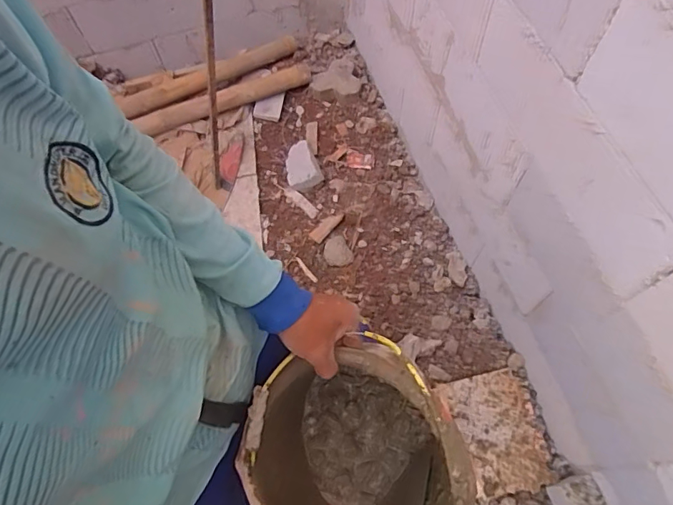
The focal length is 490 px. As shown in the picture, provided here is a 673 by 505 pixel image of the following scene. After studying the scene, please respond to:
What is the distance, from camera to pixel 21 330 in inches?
8.53

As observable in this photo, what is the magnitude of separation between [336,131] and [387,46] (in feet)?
1.051

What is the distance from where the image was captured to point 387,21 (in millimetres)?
1452

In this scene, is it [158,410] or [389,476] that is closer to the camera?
[158,410]

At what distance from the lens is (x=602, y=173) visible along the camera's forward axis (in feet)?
2.556

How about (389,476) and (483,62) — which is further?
(483,62)

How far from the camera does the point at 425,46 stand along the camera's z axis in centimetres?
127.9

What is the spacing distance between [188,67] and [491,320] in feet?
4.336

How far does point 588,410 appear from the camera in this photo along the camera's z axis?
40.60 inches

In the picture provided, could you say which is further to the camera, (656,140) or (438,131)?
(438,131)

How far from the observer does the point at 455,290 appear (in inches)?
55.73

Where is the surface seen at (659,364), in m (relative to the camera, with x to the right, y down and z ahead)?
(0.521, 0.181, 0.789)

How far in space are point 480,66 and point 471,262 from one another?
1.890 feet

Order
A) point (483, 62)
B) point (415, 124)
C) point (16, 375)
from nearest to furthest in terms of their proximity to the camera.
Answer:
point (16, 375), point (483, 62), point (415, 124)

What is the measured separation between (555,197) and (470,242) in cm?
47.1

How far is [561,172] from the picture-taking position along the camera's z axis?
0.871 meters

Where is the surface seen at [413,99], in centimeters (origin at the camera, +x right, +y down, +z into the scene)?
(23.4, -46.9, 149.4)

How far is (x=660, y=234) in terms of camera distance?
2.316ft

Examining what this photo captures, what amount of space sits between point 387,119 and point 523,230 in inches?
30.54

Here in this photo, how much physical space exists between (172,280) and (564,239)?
2.533 feet

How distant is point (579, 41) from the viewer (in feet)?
2.444

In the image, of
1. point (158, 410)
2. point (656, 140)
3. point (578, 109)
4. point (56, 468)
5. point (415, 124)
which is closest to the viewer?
point (56, 468)

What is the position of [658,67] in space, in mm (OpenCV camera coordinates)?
(413, -237, 627)
